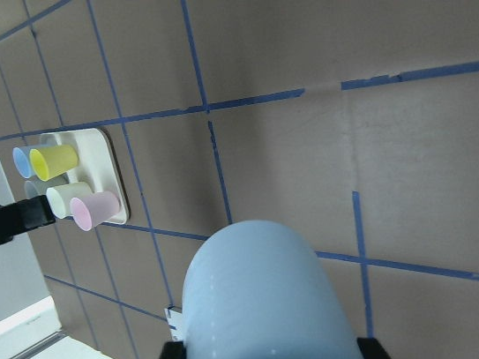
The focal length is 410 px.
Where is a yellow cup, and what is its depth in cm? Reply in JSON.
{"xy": [53, 160], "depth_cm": 92.0}
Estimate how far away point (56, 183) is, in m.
1.03
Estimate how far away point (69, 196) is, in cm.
93.7
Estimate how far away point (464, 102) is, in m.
0.43
